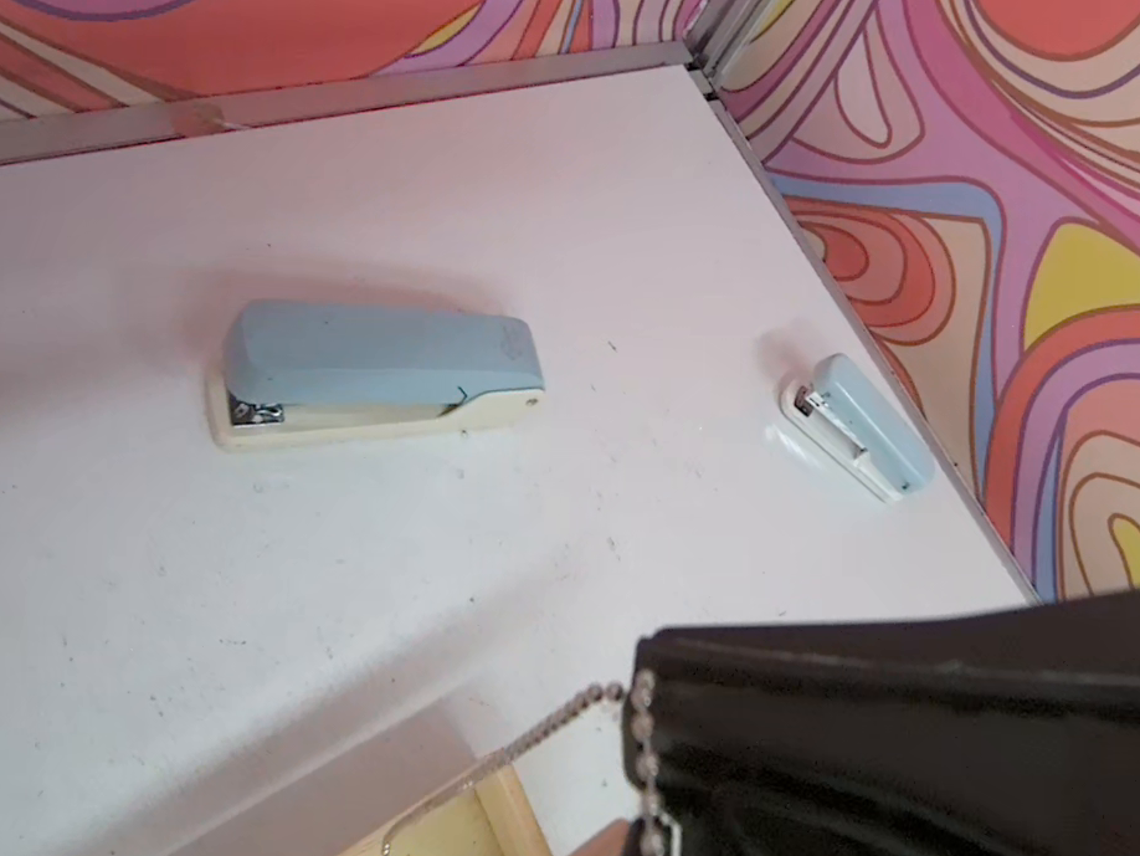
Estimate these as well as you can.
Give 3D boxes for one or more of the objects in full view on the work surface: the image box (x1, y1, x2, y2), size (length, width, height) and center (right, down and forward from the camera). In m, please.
blue stapler: [207, 301, 544, 450], [0.141, 0.039, 0.064], [-0.085, -0.021, 0.401] m
blue stapler: [780, 354, 933, 501], [0.102, 0.029, 0.047], [0.188, 0.001, 0.528] m

